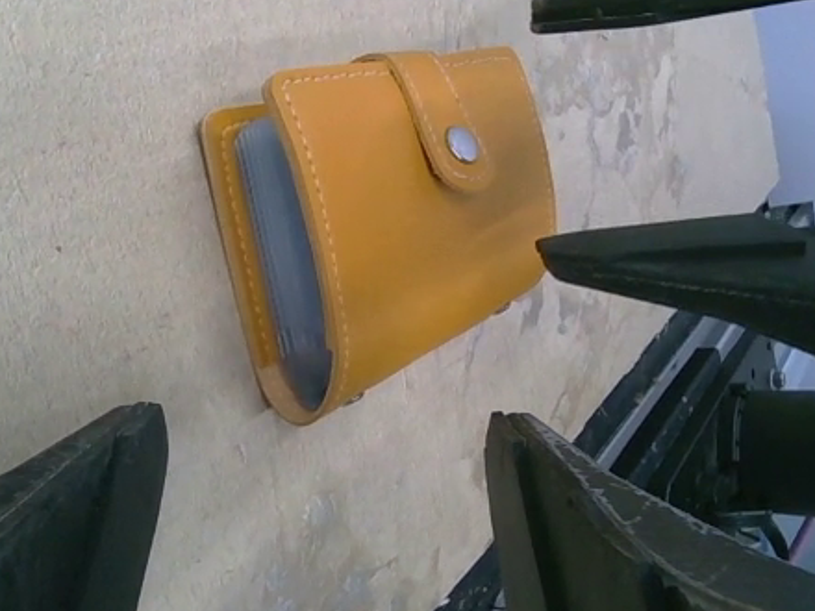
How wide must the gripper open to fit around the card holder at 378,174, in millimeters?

~68 millimeters

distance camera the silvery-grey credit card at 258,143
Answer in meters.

~0.17 meters

